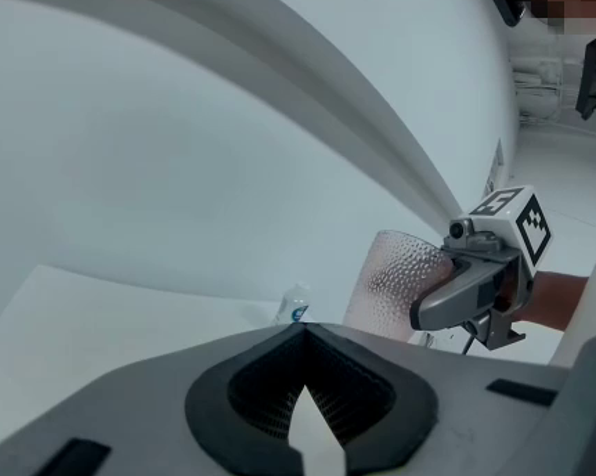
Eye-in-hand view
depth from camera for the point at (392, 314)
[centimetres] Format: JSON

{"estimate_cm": 14.3}

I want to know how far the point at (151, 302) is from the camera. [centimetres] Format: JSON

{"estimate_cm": 44.3}

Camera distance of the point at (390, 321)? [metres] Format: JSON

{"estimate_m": 0.143}

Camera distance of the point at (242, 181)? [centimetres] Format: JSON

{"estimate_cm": 54.2}

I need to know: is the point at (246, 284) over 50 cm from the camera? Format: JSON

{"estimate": true}

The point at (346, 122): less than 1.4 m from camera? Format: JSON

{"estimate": true}

